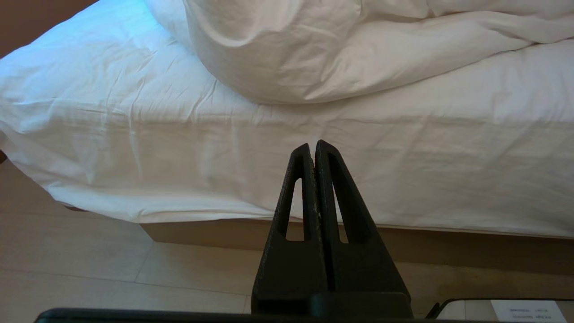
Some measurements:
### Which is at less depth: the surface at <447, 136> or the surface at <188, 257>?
the surface at <447, 136>

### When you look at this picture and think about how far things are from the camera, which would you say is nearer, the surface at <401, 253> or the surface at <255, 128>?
the surface at <255, 128>

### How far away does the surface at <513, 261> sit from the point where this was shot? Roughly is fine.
70 cm

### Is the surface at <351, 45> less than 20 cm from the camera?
no

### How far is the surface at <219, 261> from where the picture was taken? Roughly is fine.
83 cm

